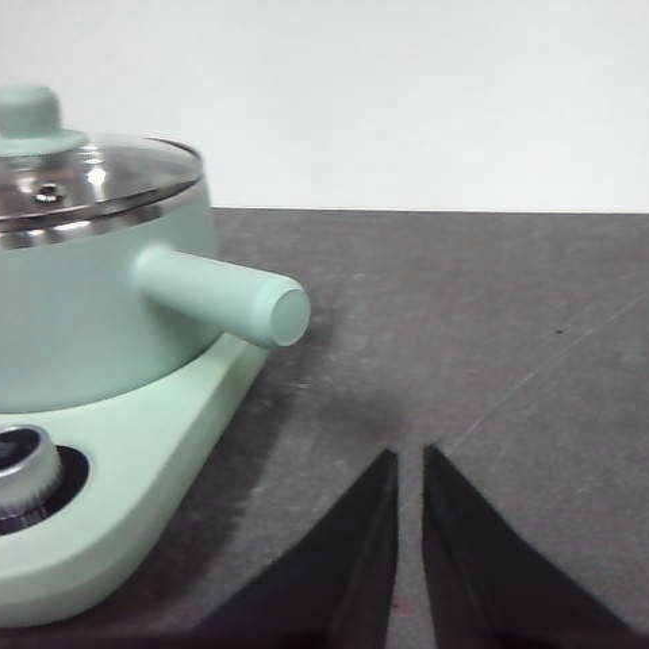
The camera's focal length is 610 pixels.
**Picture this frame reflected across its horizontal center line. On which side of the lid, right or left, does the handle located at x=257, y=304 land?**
right

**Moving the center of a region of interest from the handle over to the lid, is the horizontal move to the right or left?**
left

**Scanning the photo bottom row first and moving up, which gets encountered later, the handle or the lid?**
the lid

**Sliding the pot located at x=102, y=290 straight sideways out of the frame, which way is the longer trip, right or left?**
right

